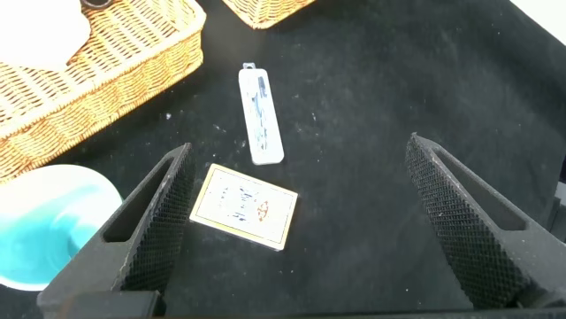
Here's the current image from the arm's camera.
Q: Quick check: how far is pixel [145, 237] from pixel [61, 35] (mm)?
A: 334 mm.
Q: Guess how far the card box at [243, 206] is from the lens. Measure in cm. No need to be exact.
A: 29 cm.
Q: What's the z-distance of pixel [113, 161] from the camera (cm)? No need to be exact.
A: 29 cm.
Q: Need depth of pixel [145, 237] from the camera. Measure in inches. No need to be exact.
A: 3 in.
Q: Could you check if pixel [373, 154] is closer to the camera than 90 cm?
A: Yes.
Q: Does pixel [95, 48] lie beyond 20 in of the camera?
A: No.
